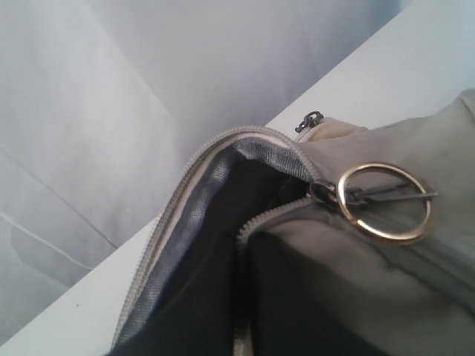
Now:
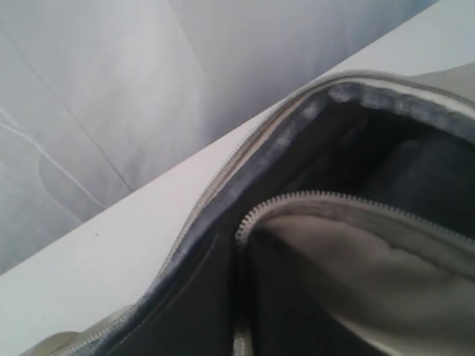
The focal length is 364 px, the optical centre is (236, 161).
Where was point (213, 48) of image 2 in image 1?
[178, 91]
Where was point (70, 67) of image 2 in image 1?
[29, 132]
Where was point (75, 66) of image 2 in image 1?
[35, 131]
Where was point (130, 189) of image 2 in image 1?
[114, 245]
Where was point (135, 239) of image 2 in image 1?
[118, 304]
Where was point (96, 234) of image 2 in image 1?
[78, 303]
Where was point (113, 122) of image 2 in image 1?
[85, 180]
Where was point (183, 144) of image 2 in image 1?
[163, 191]
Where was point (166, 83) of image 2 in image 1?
[135, 133]
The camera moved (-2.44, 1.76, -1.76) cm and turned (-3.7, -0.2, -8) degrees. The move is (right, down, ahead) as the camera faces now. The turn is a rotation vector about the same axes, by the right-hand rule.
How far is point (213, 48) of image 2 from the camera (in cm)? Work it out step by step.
In image 1: (178, 91)
Lens distortion: small
Corrected for the turn = (178, 91) rotated by (3.7, 0.2, 8) degrees = (191, 59)
Shift in x = 191 - 213 = -22 px
Pixels from centre = 191 - 236 = -45 px
Depth = (focal length × move right - pixels from centre × move ahead) / shift = (364 × (-2.44) - (-45) × (-1.76)) / (-22) = (-888.16 - 79.2) / (-22) = -967.36 / (-22) = 44.0 cm
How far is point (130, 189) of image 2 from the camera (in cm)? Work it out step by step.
In image 1: (114, 245)
Lens distortion: small
Corrected for the turn = (114, 245) rotated by (3.7, 0.2, 8) degrees = (108, 203)
Shift in x = 108 - 130 = -22 px
Pixels from centre = 108 - 236 = -128 px
Depth = (focal length × move right - pixels from centre × move ahead) / shift = (364 × (-2.44) - (-128) × (-1.76)) / (-22) = (-888.16 - 225.28) / (-22) = -1113.44 / (-22) = 50.6 cm
